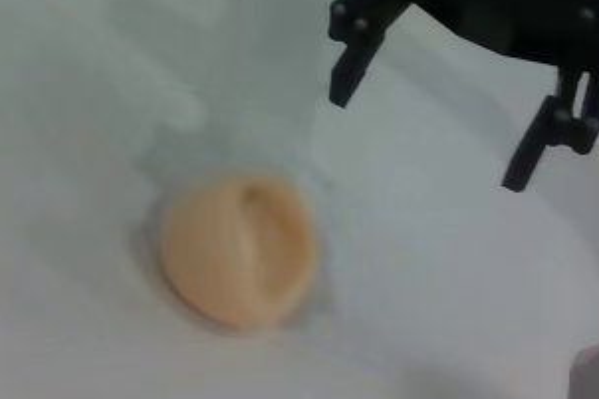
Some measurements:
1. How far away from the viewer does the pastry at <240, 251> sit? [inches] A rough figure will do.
18 inches
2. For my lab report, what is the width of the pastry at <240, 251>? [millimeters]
63 millimeters
